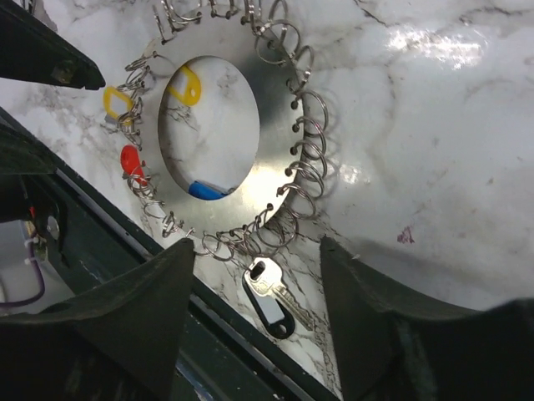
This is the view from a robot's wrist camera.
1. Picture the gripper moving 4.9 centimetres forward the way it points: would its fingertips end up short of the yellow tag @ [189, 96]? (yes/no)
Yes
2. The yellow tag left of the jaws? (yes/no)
Yes
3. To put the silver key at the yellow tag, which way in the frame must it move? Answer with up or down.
Up
